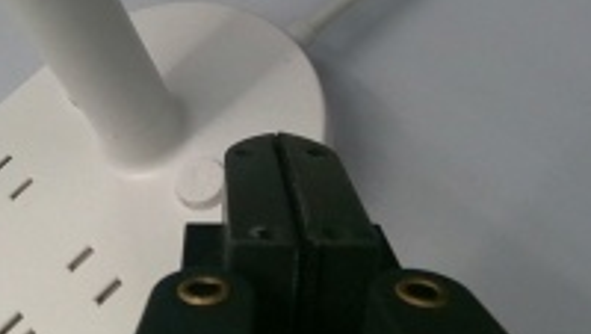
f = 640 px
What's the z-distance of the point at (x=474, y=104) from the camera? Give it in centimetres.
Answer:
20.1
Quick one: depth of the small round button at pixel (x=199, y=181)? Give it in centimetres.
Answer:
16.6
Distance of the point at (x=36, y=167) from camera < 12 centimetres? Reply YES or NO.
Answer:
NO
Looking at this photo, what's the depth of the point at (x=98, y=1)? Give it in centimetres.
Answer:
12.8
Tell me if the point at (x=161, y=63) is farther away than the point at (x=350, y=332). Reply YES or NO.
Answer:
YES
Estimate how far from the lens the point at (x=10, y=273) is. Give it in centimetres.
Answer:
16.3
